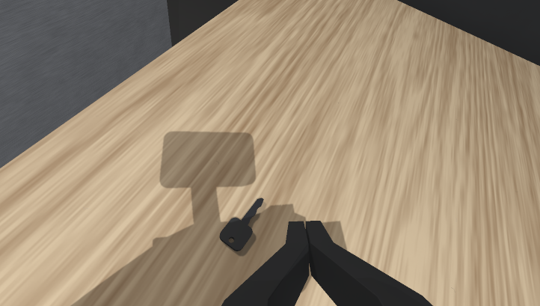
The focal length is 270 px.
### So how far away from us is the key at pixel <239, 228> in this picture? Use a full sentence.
Seen from the camera, the key at pixel <239, 228> lies at a depth of 192 mm.

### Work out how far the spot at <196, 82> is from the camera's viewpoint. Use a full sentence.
Looking through the camera, the spot at <196, 82> is about 267 mm away.

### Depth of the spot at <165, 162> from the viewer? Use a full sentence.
The spot at <165, 162> is at a depth of 213 mm.

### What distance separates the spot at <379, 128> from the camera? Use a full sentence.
The spot at <379, 128> sits 284 mm from the camera.

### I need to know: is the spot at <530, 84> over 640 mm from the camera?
no

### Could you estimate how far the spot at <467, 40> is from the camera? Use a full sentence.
From the viewpoint of this photo, the spot at <467, 40> is 453 mm away.

